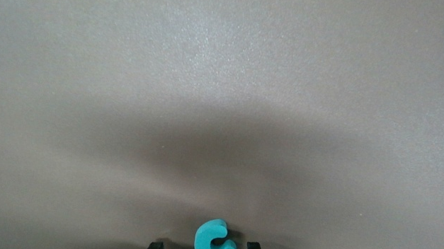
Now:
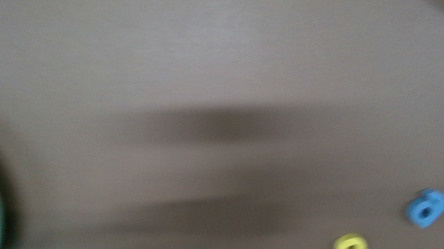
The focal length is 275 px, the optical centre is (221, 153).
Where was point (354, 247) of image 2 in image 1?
out of view
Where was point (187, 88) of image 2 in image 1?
[125, 137]
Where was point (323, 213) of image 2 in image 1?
out of view
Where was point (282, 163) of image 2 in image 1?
out of view
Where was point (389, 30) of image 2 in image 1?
[420, 166]
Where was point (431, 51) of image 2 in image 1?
out of view
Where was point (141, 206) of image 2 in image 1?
out of view
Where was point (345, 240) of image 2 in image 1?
out of view
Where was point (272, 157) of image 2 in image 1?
out of view
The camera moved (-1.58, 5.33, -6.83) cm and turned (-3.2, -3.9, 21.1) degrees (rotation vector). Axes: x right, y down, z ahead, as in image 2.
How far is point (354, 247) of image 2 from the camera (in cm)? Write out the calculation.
Same point in image 1: out of view, so can't triangulate
Depth ≈ 25.7 cm
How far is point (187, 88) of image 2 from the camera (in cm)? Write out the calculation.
Same point in image 1: (125, 137)
Lens distortion: small
Without the rotation = (125, 137) rotated by (3.2, 3.9, -21.1) degrees = (143, 154)
Disparity in y = 154 - 88 = 66 px
Pixels from centre = 154 - 153 = 1 px
Depth = (focal length × move down - pixels from centre × move ahead) / disparity = (275 × 5.33 - 1 × (-6.83)) / 66 = (1465.75 - (-6.83)) / 66 = 1472.58 / 66 = 22.3 cm
